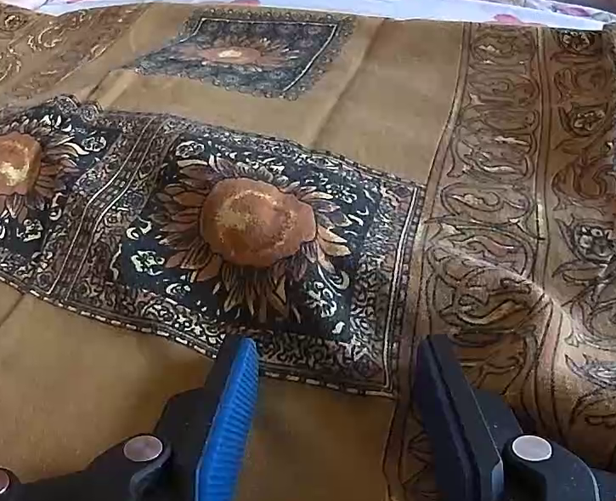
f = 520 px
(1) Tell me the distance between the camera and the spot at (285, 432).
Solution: By my estimate, the spot at (285, 432) is 4.3 inches from the camera.
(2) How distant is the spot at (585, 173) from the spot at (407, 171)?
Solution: The 3D distance between the spot at (407, 171) and the spot at (585, 173) comes to 2.7 inches.
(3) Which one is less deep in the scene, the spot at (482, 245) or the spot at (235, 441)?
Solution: Out of the spot at (482, 245) and the spot at (235, 441), closest to the camera is the spot at (235, 441).
